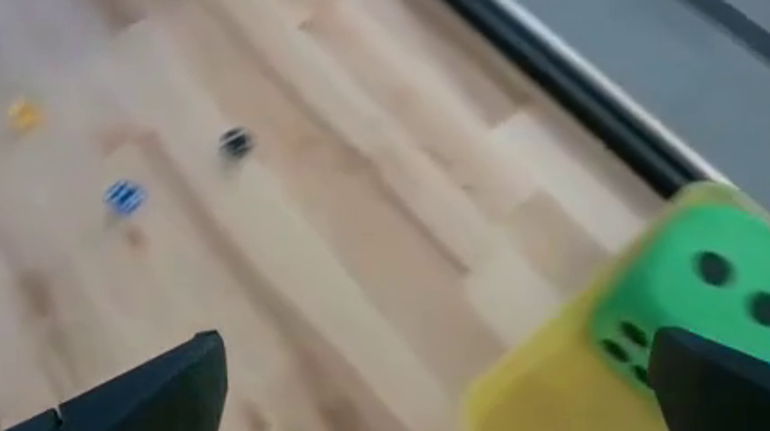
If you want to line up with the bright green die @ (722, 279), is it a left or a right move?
Right.
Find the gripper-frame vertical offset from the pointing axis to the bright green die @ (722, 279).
4.0 centimeters down.
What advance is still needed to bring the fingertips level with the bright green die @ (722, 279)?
Around 14.4 centimeters.
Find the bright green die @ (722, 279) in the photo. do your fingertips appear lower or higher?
Lower.
